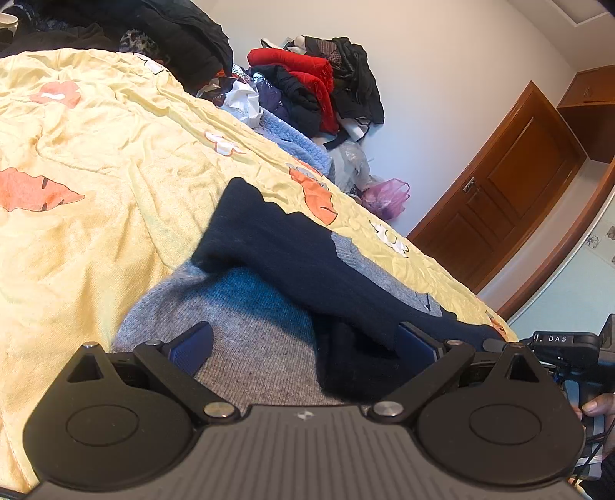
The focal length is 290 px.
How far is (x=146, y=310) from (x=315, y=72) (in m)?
1.59

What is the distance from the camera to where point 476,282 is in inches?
90.75

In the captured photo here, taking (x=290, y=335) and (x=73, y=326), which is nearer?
(x=73, y=326)

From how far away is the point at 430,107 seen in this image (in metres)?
1.87

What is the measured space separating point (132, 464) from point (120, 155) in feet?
0.81

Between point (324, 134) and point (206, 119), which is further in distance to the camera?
point (324, 134)

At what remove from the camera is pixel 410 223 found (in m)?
2.26

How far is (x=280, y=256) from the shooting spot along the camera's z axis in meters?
0.21

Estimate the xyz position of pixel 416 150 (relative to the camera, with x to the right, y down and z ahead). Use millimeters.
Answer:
(875, -827, 2036)

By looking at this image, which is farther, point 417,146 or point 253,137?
point 417,146

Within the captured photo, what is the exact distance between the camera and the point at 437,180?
2.09 metres

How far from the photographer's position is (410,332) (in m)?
0.12

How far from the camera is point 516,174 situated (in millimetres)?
1864

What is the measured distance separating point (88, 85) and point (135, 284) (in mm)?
321

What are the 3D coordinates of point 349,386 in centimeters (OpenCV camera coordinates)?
(2.7, 7.9, 16.0)

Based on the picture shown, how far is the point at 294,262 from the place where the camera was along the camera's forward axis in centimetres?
21.1

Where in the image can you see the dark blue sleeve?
(307, 262)

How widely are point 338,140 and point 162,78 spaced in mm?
1463

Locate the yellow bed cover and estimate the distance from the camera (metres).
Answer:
(96, 200), 0.152 metres

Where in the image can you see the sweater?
[250, 330]
